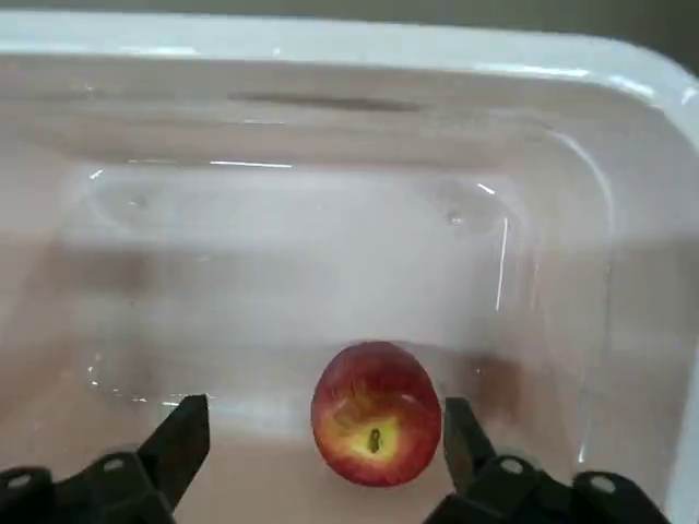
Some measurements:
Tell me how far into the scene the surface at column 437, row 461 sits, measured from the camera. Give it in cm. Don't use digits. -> Twenty-six centimetres
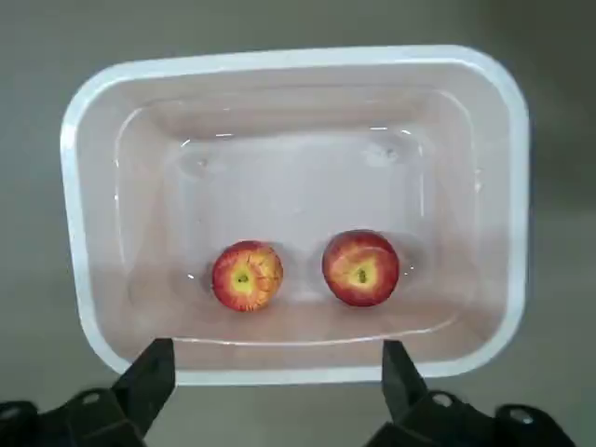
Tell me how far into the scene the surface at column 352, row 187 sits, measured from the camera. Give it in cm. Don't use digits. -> Thirty-nine centimetres
